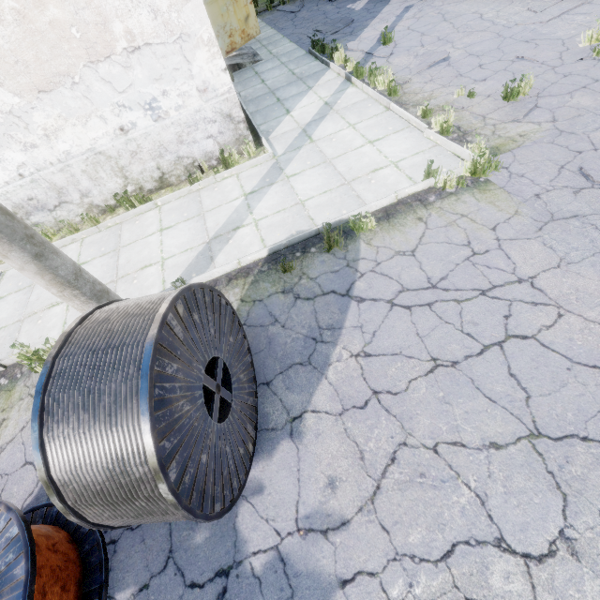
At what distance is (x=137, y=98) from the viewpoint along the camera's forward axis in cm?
614

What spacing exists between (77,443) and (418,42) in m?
12.3

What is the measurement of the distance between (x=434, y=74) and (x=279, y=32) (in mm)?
9291

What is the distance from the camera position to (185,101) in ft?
21.1

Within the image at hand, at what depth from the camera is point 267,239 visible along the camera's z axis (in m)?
5.59

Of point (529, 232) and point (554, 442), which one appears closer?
point (554, 442)

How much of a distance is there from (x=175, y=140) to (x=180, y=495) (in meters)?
7.28

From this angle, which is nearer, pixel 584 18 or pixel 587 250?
pixel 587 250

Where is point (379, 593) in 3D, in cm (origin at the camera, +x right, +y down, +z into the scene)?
(69, 255, 261)

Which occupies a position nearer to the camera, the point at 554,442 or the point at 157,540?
the point at 554,442

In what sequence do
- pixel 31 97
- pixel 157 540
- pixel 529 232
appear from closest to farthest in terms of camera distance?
pixel 157 540
pixel 529 232
pixel 31 97

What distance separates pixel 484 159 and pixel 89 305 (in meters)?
6.72

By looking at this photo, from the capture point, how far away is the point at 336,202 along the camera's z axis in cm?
573

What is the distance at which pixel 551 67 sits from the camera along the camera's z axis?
6633 millimetres

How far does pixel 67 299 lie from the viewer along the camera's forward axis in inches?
147

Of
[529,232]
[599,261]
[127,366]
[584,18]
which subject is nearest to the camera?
[127,366]

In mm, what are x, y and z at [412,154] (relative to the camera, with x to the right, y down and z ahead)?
(2254, -2933, 6035)

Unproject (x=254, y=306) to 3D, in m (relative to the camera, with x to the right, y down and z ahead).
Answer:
(-0.72, 0.10, 4.76)

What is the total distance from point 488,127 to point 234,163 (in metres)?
5.54

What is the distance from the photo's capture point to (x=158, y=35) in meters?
5.56

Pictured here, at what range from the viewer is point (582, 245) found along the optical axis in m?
4.02

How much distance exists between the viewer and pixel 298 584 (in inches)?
109

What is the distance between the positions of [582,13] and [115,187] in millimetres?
12578
